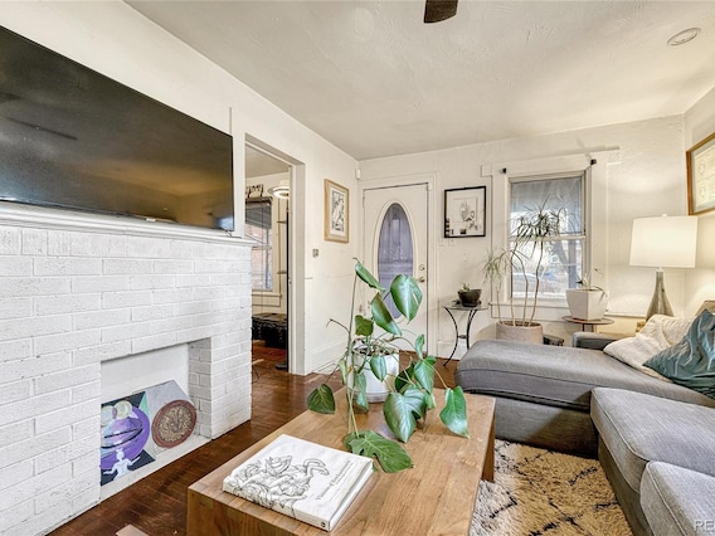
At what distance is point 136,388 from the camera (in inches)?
70.8

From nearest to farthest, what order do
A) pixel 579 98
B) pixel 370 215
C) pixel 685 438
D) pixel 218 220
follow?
pixel 685 438 < pixel 218 220 < pixel 579 98 < pixel 370 215

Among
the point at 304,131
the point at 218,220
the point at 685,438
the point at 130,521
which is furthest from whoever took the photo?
the point at 304,131

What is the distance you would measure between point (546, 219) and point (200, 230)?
2948 millimetres

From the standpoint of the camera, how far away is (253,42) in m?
1.95

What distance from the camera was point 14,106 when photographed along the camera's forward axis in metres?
1.28

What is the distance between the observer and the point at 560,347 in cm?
215

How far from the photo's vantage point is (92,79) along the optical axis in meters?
1.51

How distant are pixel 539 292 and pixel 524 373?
68.9 inches

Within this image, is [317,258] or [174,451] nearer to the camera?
[174,451]

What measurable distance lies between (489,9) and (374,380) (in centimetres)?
190

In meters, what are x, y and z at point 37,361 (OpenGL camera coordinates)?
(-1.20, -0.35, -1.30)

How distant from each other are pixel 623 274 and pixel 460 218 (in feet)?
5.16

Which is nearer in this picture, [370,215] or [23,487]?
[23,487]

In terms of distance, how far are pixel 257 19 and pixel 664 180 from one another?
11.0 ft

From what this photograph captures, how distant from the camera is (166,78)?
1.88 meters

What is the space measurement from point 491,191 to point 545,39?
5.44 ft

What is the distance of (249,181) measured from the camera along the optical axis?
4.89 m

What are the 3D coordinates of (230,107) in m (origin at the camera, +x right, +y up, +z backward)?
(-0.85, 1.09, -2.28)

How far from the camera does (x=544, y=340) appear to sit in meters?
2.82

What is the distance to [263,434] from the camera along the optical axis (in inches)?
81.4

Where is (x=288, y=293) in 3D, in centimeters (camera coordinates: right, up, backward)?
(-66, -25, -326)
